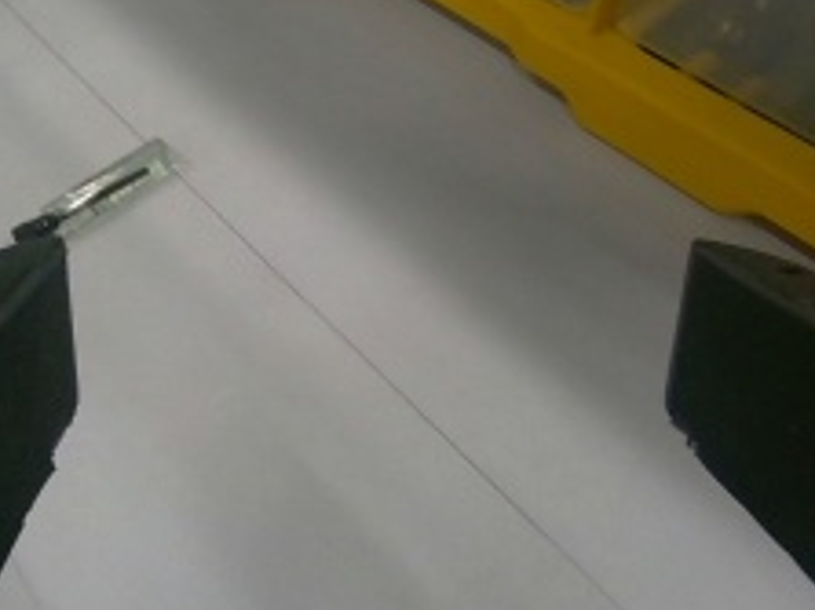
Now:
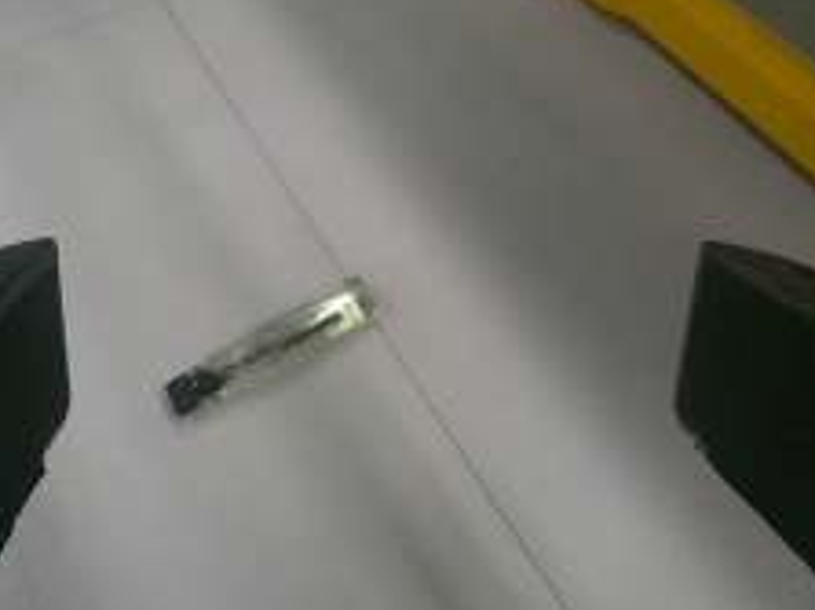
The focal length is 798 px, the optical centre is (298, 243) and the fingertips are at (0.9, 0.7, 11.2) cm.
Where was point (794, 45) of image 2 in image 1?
out of view
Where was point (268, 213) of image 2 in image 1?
[85, 113]
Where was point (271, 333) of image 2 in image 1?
[93, 188]
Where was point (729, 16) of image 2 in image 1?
out of view
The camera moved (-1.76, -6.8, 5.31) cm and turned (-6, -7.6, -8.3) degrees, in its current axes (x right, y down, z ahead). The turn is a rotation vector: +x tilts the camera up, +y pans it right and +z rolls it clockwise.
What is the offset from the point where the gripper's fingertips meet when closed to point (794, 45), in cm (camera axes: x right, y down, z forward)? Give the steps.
Match in image 1: out of view, so can't triangulate
Depth ~ 18.9 cm
Right of the camera ~ 11.9 cm
Down from the camera ~ -4.7 cm
Offset = (right, down, depth) - fingertips = (11.9, -4.7, 18.9) - (0.9, 0.7, 11.2) = (11.0, -5.4, 7.7) cm
Would closing now pinch that exact spot? no
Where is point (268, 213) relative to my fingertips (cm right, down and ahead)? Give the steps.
Match in image 1: (85, 113)
Lens distortion: small
Without the rotation = (85, 113) rotated by (6, 7.6, 8.3) degrees = (218, 8)
Parallax in y = 8 - 213 = -205 px
Pixels from centre = 8 - 243 = -235 px
Depth = (focal length * move down - pixels from centre * move ahead) / parallax = (798 * (-6.8) - (-235) * 5.31) / (-205) = (-5426.4 - (-1247.85)) / (-205) = -4178.55 / (-205) = 20.4 cm
Right of the camera = (x - centre x) * depth / focal length = (268 - 298) * 20.4 / 798 = -0.8 cm
Down from the camera = (y - centre y) * depth / focal length = (213 - 243) * 20.4 / 798 = -0.8 cm
Offset = (right, down, depth) - fingertips = (-0.8, -0.8, 20.4) - (0.9, 0.7, 11.2) = (-1.7, -1.5, 9.2) cm
Would closing now pinch that exact spot? no
